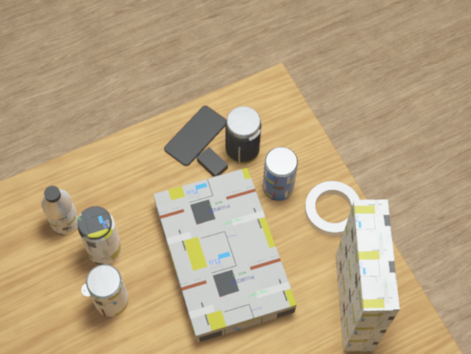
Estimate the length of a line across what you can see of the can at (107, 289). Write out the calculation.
Real size ~ 6.3 cm
Edges: (91, 298), (123, 282)
Apparent size = sqrt((123 - 91)**2 + (298 - 282)**2) = 36 px
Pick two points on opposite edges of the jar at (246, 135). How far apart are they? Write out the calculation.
Real size ~ 7.1 cm
Edges: (225, 135), (260, 135)
Apparent size = 260 - 225 = 35 px
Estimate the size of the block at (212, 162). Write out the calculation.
Real size ~ 6.1 cm
Edges: (202, 152), (222, 172)
Apparent size = sqrt((222 - 202)**2 + (172 - 152)**2) = 28 px
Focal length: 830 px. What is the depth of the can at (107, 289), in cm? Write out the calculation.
Distance from the camera = focal length * real size / apparent size = 830 * 6.3 / 36 = 145.2 cm
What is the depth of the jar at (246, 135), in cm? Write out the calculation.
Distance from the camera = focal length * real size / apparent size = 830 * 7.1 / 35 = 168.4 cm
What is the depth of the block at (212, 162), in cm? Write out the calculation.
Distance from the camera = focal length * real size / apparent size = 830 * 6.1 / 28 = 180.8 cm
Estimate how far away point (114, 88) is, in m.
2.69
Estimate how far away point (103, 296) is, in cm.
150.5
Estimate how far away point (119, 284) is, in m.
1.52
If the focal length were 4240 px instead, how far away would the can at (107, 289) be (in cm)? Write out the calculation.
Distance from the camera = focal length * real size / apparent size = 4240 * 6.3 / 36 = 742.0 cm
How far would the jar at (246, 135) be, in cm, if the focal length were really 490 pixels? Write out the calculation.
Distance from the camera = focal length * real size / apparent size = 490 * 7.1 / 35 = 99.4 cm
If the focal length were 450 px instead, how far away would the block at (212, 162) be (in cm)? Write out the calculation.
Distance from the camera = focal length * real size / apparent size = 450 * 6.1 / 28 = 98.0 cm
